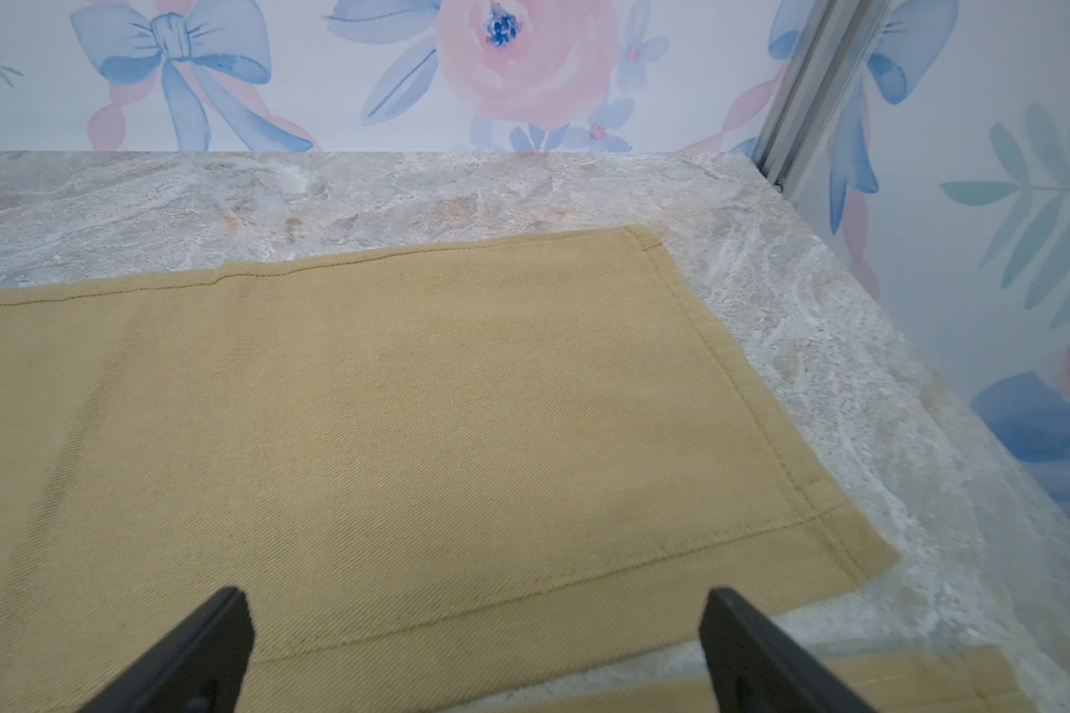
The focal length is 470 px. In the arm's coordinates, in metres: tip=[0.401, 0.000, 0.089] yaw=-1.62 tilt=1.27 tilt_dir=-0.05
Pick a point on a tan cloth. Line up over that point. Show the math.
Tan cloth: at (473, 445)
Where the gripper would land: (484, 702)
Offset right in the image ≈ -0.006 m
Offset up in the image ≈ 0.088 m
Image right, in the arm's axes = (cos(yaw), sin(yaw)) = (cos(-1.62), sin(-1.62)) = (-0.049, -0.999)
Image up, in the arm's axes = (-sin(yaw), cos(yaw)) = (0.999, -0.049)
Move = offset right · image right + offset up · image up = -0.006 · (-0.049, -0.999) + 0.088 · (0.999, -0.049) = (0.088, 0.002) m
New position = tip + move = (0.401, 0.000) + (0.088, 0.002) = (0.489, 0.002) m
Length of the move = √(0.088² + 0.002²) = 0.088 m
Lined up before the move (within 0.02 m)? 0.088 ≥ 0.02, so no
